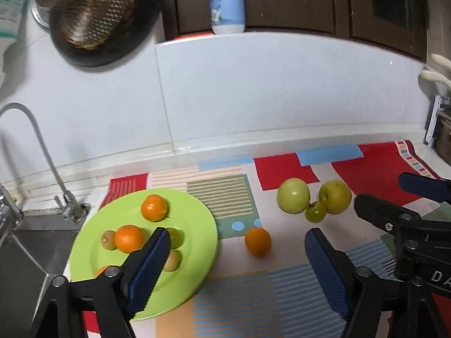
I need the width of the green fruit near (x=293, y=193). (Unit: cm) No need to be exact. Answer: Around 5 cm, I'd say.
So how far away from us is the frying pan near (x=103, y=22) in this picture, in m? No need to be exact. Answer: Approximately 0.20 m.
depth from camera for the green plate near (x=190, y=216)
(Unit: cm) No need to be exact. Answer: Roughly 28 cm from the viewpoint.
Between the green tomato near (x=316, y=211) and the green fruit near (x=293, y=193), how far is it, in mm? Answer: Estimated: 40 mm.
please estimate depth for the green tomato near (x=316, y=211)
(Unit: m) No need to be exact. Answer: Approximately 0.26 m.
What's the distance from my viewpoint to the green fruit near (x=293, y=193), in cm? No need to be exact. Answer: Roughly 28 cm from the viewpoint.
